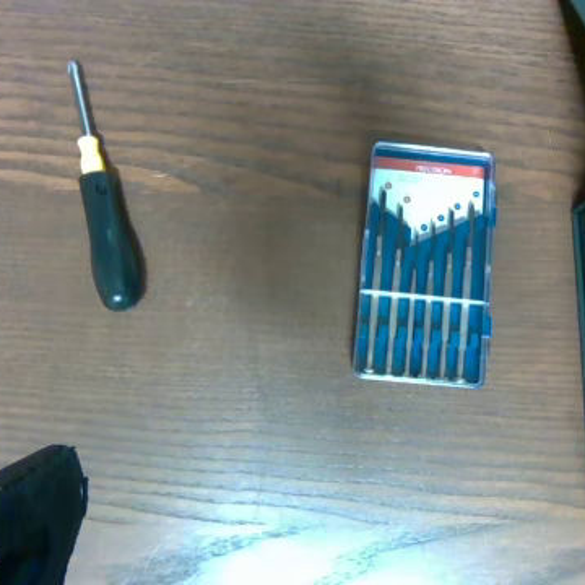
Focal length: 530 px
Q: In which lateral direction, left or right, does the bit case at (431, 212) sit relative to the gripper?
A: right
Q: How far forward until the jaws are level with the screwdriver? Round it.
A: 19 cm
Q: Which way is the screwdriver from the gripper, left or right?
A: left
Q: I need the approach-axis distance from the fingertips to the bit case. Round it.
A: 22 cm
